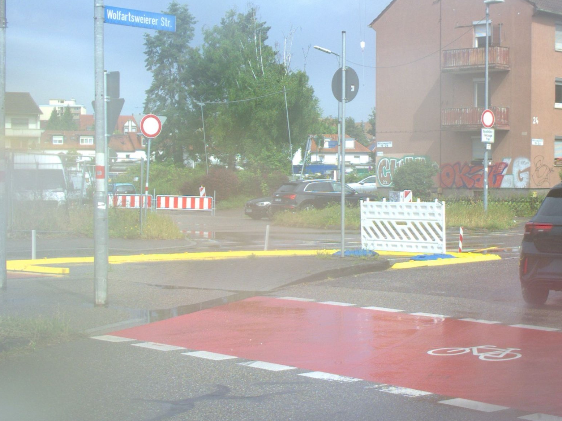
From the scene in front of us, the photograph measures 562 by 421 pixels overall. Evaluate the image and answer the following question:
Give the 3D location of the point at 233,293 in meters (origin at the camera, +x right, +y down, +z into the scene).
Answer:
(-0.62, 1.07, 16.04)

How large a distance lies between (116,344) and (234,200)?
181ft

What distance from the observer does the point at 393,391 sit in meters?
8.90

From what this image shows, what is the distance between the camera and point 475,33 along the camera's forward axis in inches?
2374

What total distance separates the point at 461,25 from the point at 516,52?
380 cm

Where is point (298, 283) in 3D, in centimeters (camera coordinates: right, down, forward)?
(24, 99, 1697)

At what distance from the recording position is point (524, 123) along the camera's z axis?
58383 mm

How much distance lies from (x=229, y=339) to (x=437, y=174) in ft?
148

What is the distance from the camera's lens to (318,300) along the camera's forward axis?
15.1m

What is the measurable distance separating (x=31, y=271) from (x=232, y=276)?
373 cm

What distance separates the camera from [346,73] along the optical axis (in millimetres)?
20514

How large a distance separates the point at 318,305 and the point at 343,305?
0.30m

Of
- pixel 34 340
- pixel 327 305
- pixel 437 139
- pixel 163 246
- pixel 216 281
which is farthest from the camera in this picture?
pixel 437 139

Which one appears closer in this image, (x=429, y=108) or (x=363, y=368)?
(x=363, y=368)

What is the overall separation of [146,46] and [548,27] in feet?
104

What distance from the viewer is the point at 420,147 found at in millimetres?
62642

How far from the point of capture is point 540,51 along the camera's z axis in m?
57.7

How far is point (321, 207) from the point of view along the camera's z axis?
4349 cm

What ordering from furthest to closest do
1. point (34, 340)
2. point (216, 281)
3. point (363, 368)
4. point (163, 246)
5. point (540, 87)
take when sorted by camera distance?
point (540, 87), point (163, 246), point (216, 281), point (34, 340), point (363, 368)

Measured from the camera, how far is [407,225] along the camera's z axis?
2357 centimetres

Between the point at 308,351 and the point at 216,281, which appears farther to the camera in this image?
the point at 216,281

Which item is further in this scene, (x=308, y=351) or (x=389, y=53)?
(x=389, y=53)

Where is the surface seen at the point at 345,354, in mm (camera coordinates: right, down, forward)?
(553, 1232, 10630)
